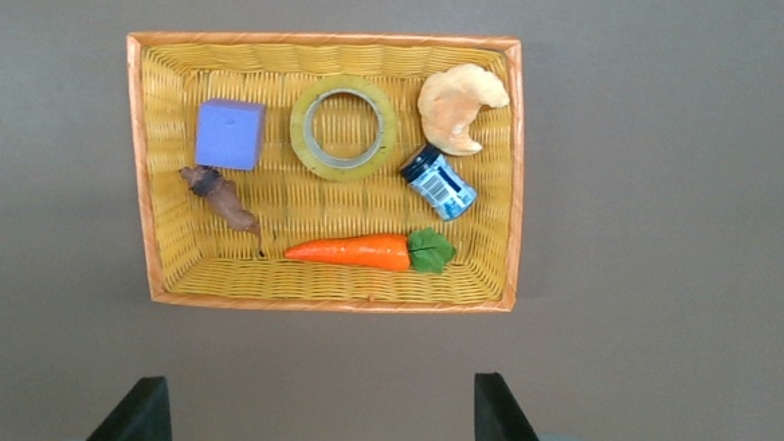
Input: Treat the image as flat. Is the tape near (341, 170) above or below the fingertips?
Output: above
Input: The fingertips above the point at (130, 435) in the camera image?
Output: yes
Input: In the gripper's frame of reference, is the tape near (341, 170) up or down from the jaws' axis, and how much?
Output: up: 39 millimetres
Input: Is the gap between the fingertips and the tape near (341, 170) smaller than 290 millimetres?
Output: no
